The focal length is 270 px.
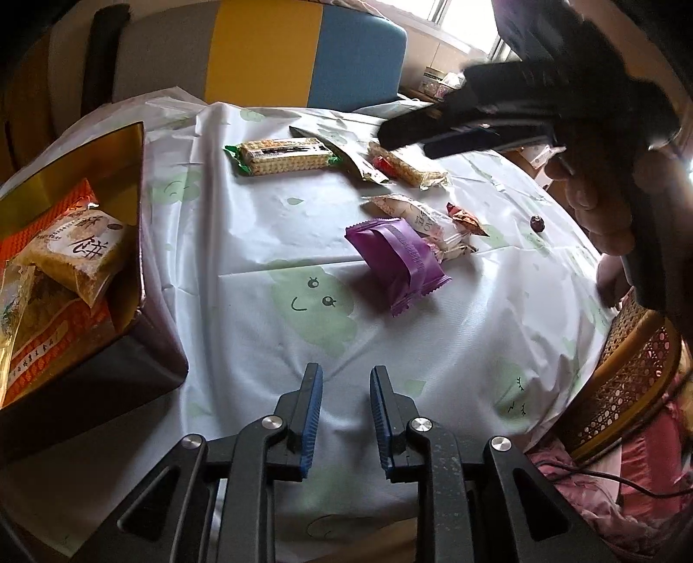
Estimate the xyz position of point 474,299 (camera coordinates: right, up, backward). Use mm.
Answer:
(100, 2, -187)

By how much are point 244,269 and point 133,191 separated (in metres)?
0.161

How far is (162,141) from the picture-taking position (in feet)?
0.736

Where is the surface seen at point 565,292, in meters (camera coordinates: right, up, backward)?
(0.277, 0.012, -0.250)

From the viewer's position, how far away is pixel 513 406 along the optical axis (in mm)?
145

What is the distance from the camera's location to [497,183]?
0.417 meters

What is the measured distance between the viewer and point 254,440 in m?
0.067

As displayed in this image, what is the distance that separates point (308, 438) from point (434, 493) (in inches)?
1.66

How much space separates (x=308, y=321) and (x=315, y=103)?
3.186 feet

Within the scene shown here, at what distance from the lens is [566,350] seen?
0.189 meters

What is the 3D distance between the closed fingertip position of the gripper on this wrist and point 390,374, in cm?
2.5

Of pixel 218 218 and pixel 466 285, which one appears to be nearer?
pixel 218 218

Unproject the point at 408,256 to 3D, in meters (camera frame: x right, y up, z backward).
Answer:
(0.037, 0.026, -0.150)

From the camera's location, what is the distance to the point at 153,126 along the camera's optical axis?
259 millimetres

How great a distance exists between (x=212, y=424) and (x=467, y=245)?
22.8 centimetres

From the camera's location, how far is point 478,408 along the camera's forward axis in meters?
0.136

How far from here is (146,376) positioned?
8.1cm

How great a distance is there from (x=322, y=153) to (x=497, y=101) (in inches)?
8.08

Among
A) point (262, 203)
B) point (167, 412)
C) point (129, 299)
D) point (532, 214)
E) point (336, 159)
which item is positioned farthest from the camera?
point (532, 214)

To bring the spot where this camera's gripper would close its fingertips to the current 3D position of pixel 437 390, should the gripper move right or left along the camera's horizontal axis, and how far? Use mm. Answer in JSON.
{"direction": "right", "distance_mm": 52}

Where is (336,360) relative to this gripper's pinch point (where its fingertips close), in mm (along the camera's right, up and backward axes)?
(-4, 5, -2)

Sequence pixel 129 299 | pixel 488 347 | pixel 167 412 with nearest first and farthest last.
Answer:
pixel 167 412 → pixel 129 299 → pixel 488 347

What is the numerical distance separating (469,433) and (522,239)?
282 millimetres

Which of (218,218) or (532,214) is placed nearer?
(218,218)

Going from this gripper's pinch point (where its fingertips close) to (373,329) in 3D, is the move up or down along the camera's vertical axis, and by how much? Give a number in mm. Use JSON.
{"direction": "up", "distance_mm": 19}

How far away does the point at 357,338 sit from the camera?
14.3cm
